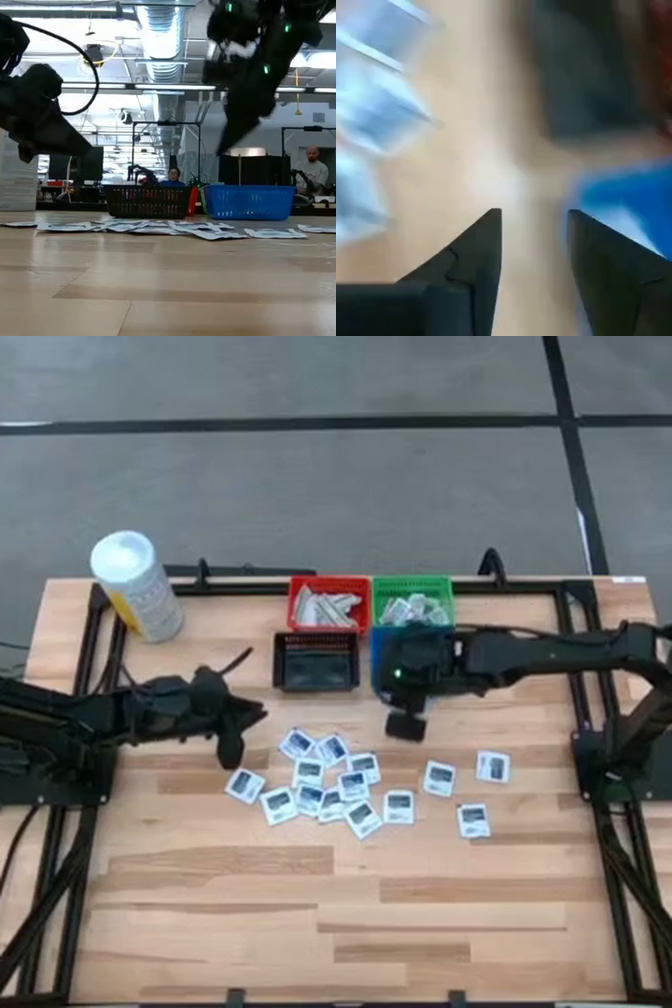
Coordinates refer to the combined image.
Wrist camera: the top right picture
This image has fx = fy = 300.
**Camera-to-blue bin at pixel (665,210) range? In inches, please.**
8.7in

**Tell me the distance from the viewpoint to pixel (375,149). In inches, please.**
7.6in

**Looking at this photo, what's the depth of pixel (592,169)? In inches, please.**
8.9in

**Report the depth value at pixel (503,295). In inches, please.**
7.9in

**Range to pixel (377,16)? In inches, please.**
8.1in

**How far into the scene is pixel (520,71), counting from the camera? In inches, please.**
8.8in

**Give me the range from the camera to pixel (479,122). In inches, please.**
8.3in

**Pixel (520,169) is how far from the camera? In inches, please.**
8.4in

